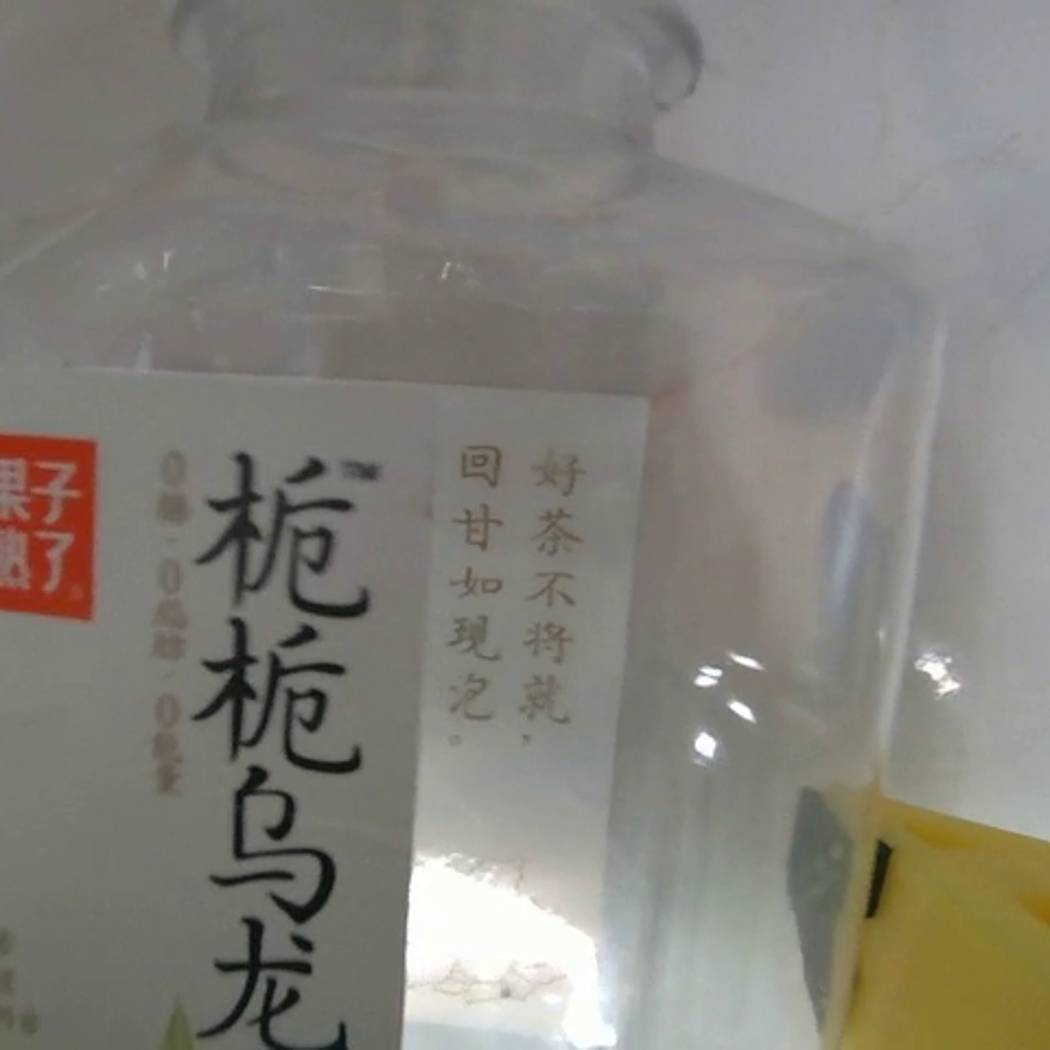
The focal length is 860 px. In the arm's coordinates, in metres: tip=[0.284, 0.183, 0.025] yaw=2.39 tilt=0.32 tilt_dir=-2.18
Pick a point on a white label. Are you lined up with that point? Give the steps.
White label: at (193, 591)
Spot straight below the gripper: (435, 791)
Error right in the image ≈ -0.014 m
Error up in the image ≈ 0.035 m
Image right, in the arm's axes = (cos(yaw), sin(yaw)) = (cos(2.39), sin(2.39)) = (-0.731, 0.683)
Image up, in the arm's axes = (-sin(yaw), cos(yaw)) = (-0.683, -0.731)
Move = error right × image right + error up × image up = -0.014 × (-0.731, 0.683) + 0.035 × (-0.683, -0.731) = (-0.014, -0.035) m
Target = tip + move = (0.284, 0.183) + (-0.014, -0.035) = (0.270, 0.148) m
Distance to move = √((-0.014)² + (-0.035)²) = 0.038 m
Lined up (within 0.02 m)? 0.038 ≥ 0.02, so no
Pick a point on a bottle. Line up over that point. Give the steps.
Bottle: at (412, 482)
Spot straight below the gripper: (435, 791)
Error right in the image ≈ -0.001 m
Error up in the image ≈ 0.042 m
Image right, in the arm's axes = (cos(yaw), sin(yaw)) = (cos(2.39), sin(2.39)) = (-0.731, 0.683)
Image up, in the arm's axes = (-sin(yaw), cos(yaw)) = (-0.683, -0.731)
Move = error right × image right + error up × image up = -0.001 × (-0.731, 0.683) + 0.042 × (-0.683, -0.731) = (-0.028, -0.031) m
Target = tip + move = (0.284, 0.183) + (-0.028, -0.031) = (0.256, 0.152) m
Distance to move = √((-0.028)² + (-0.031)²) = 0.042 m
Lined up already (within 0.02 m)? 0.042 ≥ 0.02, so no
